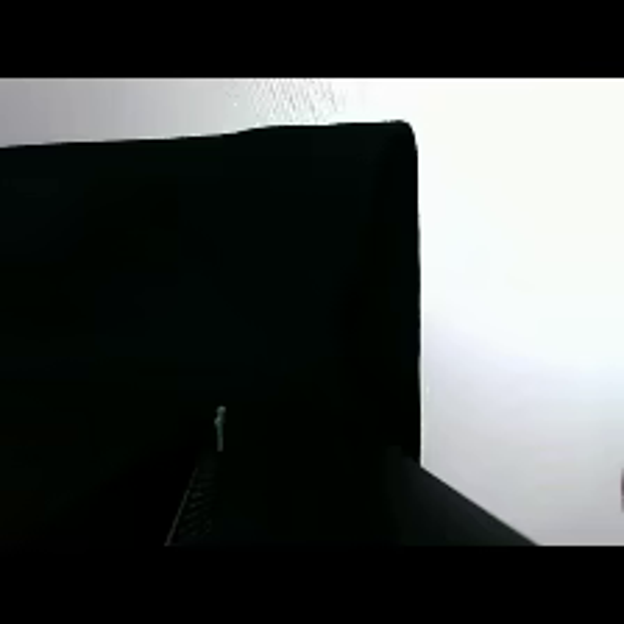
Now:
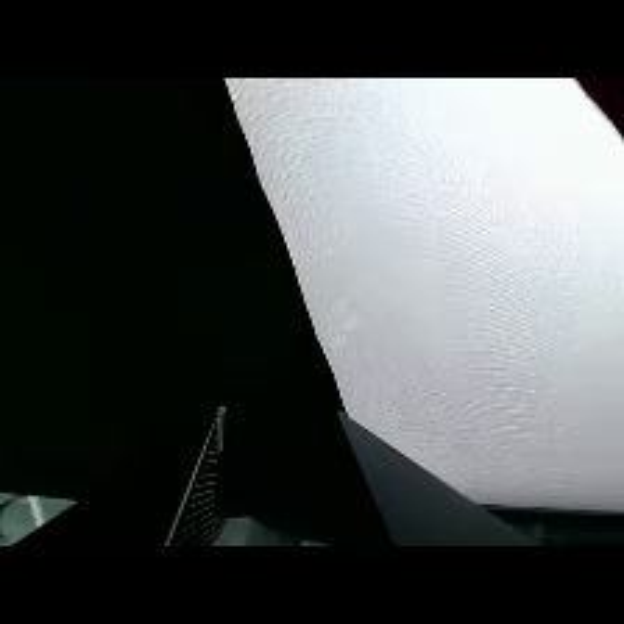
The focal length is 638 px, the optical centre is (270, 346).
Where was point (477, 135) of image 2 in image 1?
out of view
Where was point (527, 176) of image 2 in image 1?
out of view
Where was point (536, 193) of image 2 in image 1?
out of view
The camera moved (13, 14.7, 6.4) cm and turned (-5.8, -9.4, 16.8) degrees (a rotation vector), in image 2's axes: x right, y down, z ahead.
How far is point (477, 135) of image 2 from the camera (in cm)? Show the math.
In image 1: out of view, so can't triangulate
Depth ≈ 16.1 cm
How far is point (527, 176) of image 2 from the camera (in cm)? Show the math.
In image 1: out of view, so can't triangulate
Depth ≈ 16.0 cm
